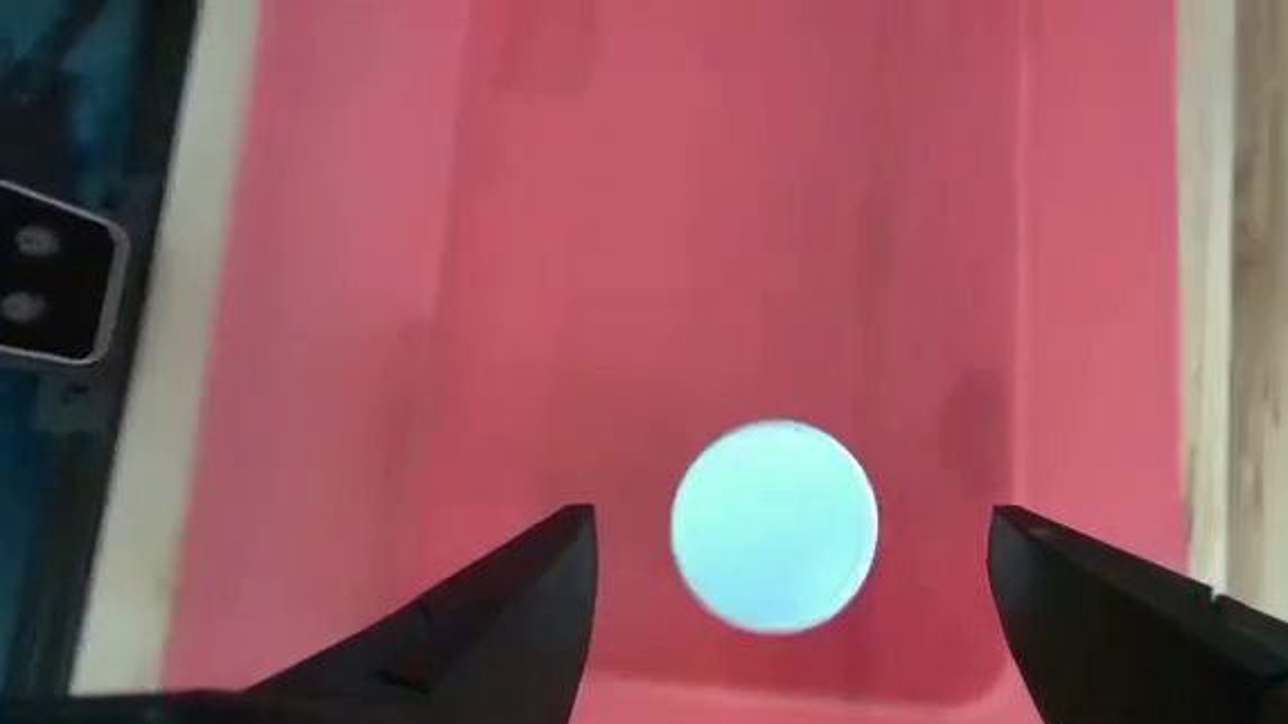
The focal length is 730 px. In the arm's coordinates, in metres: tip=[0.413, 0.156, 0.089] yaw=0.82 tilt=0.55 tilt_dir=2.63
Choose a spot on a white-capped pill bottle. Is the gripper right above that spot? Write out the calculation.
White-capped pill bottle: pixel (774, 524)
Going straight down, the gripper lands at: (810, 532)
Gap right in the picture: about -0.007 m
Gap up in the picture: about 0.002 m
Picture right, in the arm's axes = (cos(yaw), sin(yaw)) = (cos(0.82), sin(0.82)) = (0.682, 0.731)
Picture up, in the arm's axes = (-sin(yaw), cos(yaw)) = (-0.731, 0.682)
Move = gap right * picture right + gap up * picture up = -0.007 * (0.682, 0.731) + 0.002 * (-0.731, 0.682) = (-0.006, -0.004) m
New position = tip + move = (0.413, 0.156) + (-0.006, -0.004) = (0.407, 0.152) m
Distance to move = sqrt((-0.006)^2 + (-0.004)^2) = 0.007 m
Lined up (within 0.02 m)? 0.007 < 0.02, so yes
